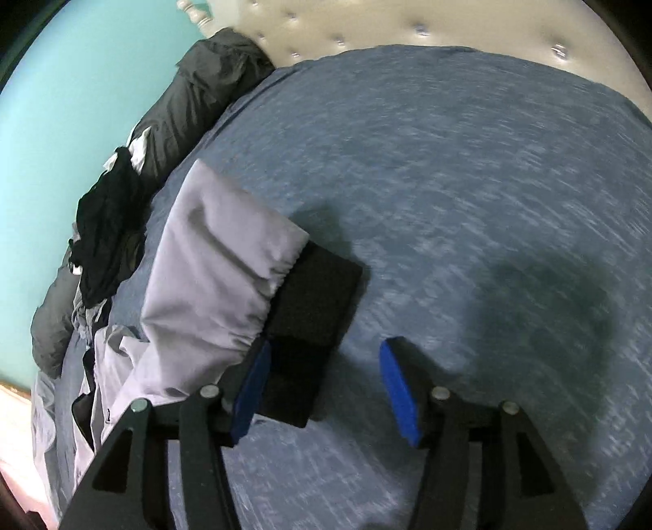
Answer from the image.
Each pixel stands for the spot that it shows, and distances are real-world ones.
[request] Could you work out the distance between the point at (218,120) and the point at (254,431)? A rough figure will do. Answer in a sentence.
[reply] The point at (218,120) and the point at (254,431) are 713 millimeters apart.
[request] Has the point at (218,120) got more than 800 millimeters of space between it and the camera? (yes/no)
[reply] No
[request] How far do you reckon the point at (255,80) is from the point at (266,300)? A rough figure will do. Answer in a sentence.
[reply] Going straight from the point at (255,80) to the point at (266,300) covers 665 millimeters.
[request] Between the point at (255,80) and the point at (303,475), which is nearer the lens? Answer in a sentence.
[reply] Comparing the point at (303,475) with the point at (255,80), the nearer to the camera is the point at (303,475).
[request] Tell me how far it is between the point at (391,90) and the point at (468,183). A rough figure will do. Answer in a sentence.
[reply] The real-world distance between the point at (391,90) and the point at (468,183) is approximately 153 millimeters.
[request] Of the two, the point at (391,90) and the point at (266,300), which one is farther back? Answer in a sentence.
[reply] Of the point at (391,90) and the point at (266,300), the more remote from the camera is the point at (391,90).
